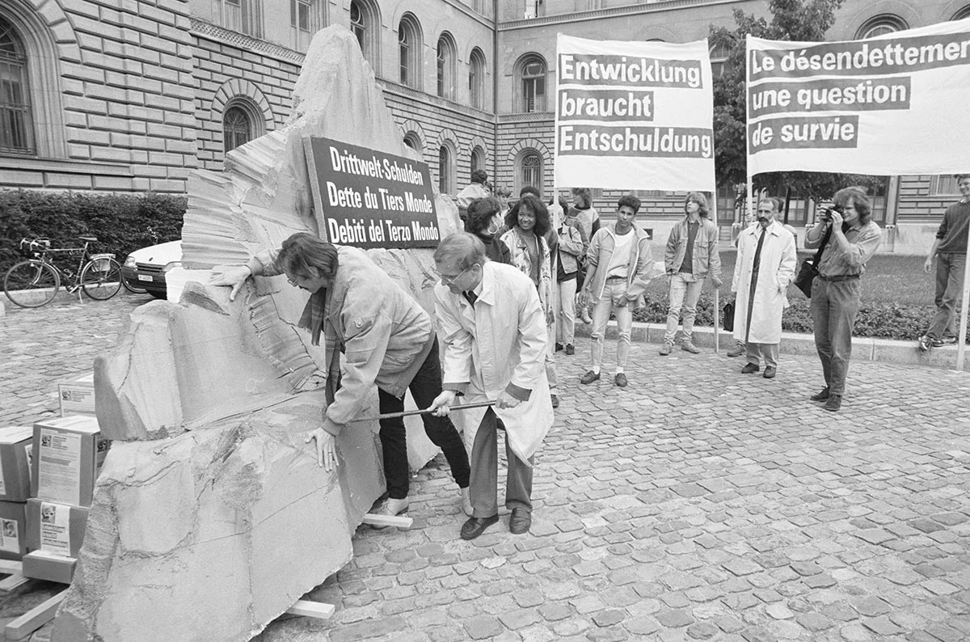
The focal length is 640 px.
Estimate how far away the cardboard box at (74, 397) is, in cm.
350.2
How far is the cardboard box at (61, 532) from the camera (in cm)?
298.0
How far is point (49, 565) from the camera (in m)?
2.936
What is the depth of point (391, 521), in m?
3.592
